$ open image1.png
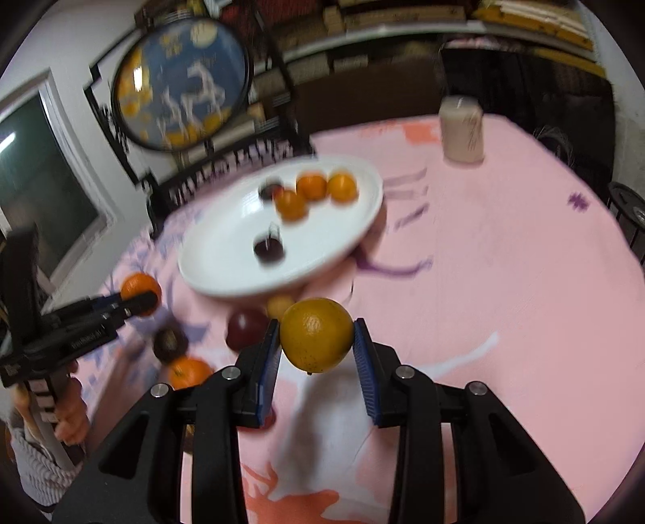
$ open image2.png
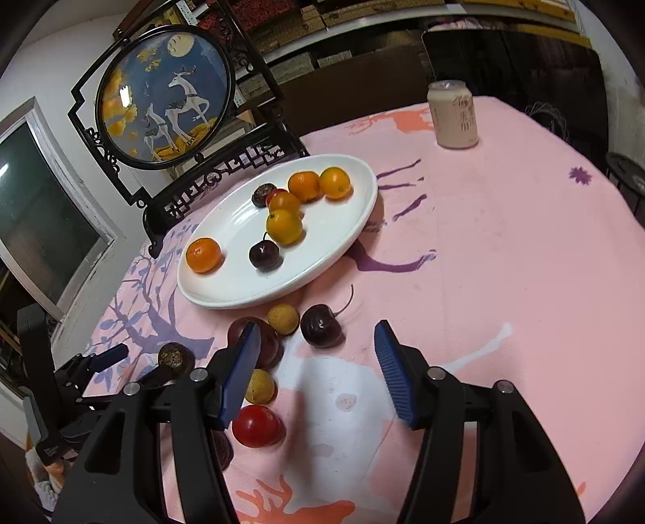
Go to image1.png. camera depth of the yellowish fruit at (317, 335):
11 cm
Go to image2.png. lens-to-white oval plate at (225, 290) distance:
25 cm
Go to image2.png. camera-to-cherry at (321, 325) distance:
16 cm
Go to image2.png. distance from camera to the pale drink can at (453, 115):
24 cm
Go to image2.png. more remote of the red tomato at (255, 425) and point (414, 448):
the red tomato at (255, 425)
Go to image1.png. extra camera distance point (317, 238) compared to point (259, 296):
3 cm
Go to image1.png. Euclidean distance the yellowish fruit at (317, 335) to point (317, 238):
16 cm
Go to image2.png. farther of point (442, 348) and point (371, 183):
point (371, 183)
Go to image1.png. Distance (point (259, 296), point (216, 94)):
40 cm
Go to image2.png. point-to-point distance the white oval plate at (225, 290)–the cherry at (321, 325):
13 cm
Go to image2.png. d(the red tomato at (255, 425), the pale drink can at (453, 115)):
37 cm
